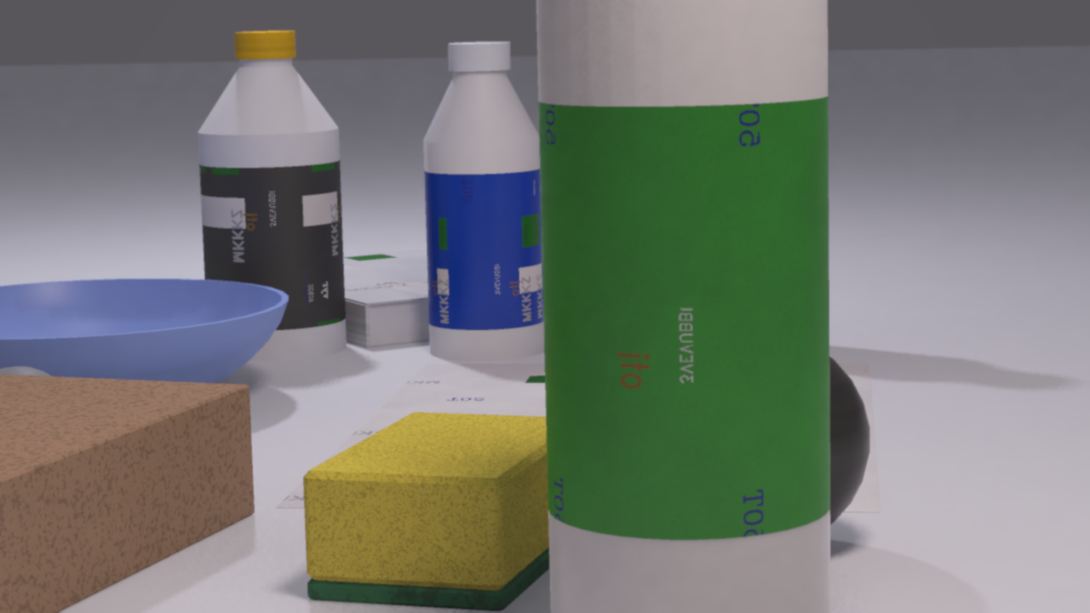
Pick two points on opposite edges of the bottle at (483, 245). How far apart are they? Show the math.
Actual span: about 15.3 cm
Endpoints: (478, 43), (486, 360)
Apparent span = sqrt((486 - 478)^2 + (360 - 43)^2) = 317 px
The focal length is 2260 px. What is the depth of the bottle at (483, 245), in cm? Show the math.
Distance = focal length * actual span / apparent span = 2260 * 15.3 / 317 = 109.1 cm
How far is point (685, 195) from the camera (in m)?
0.561
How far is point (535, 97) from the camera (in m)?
3.502
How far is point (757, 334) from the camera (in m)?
0.569
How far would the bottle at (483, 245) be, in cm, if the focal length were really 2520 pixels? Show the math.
Distance = focal length * actual span / apparent span = 2520 * 15.3 / 317 = 121.6 cm
